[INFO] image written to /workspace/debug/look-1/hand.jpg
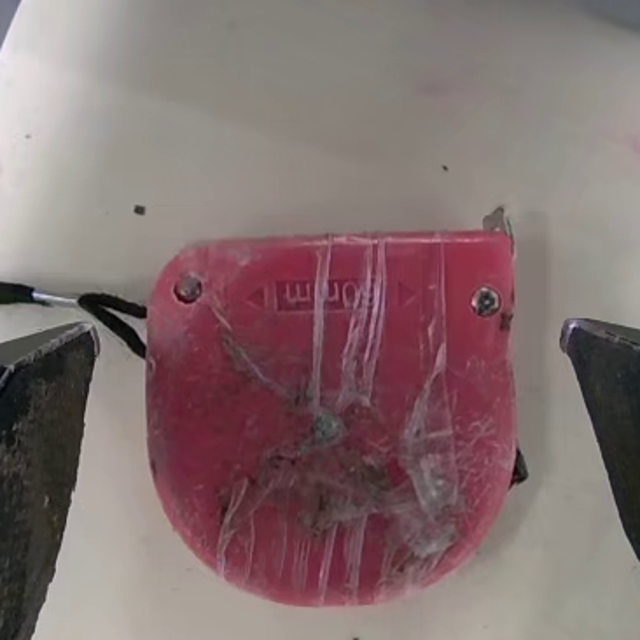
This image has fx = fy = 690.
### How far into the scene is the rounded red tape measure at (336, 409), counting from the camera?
About 95 millimetres

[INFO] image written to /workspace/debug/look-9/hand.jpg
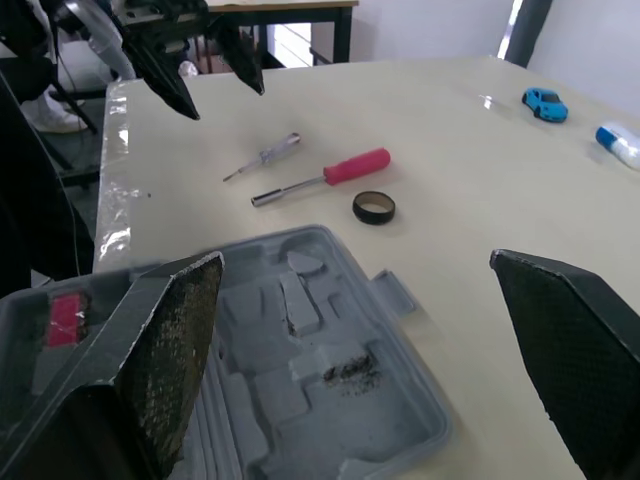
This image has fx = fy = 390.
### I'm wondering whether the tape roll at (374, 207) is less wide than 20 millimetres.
No

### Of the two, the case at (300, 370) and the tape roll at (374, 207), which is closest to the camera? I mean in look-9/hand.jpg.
The case

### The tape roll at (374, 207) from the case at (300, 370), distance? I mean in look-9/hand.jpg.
About 202 millimetres

